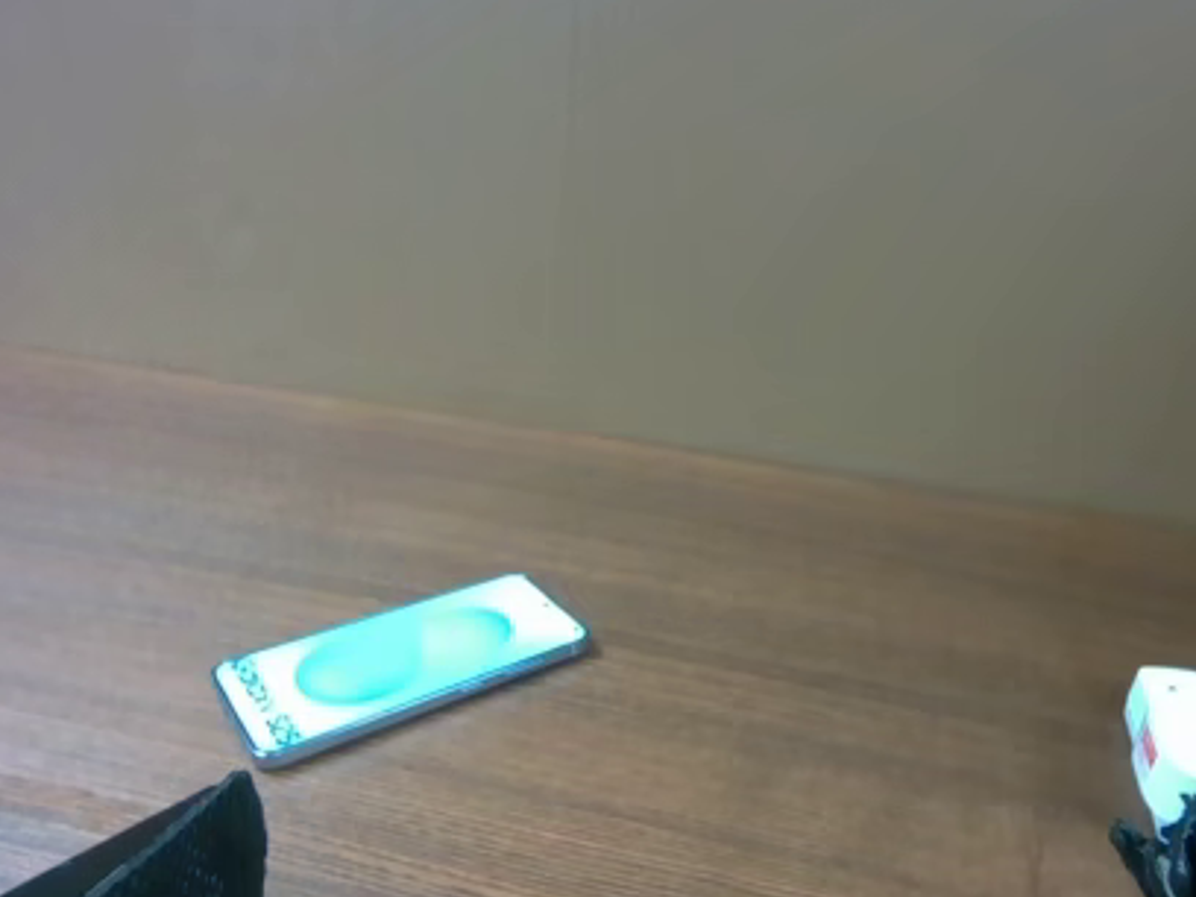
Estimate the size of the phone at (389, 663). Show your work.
Actual size ≈ 14.0 cm
Edge pixels: (237, 720), (553, 603)
Size in pixels = sqrt((553 - 237)^2 + (720 - 603)^2) = 337 px
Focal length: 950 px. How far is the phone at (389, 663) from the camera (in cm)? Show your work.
Depth = focal length * actual size / size in pixels = 950 * 14.0 / 337 = 39.5 cm
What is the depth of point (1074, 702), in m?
0.431
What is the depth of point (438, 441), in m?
0.632
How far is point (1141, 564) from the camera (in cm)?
56.5
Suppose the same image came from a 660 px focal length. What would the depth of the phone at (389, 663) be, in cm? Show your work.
Depth = focal length * actual size / size in pixels = 660 * 14.0 / 337 = 27.4 cm
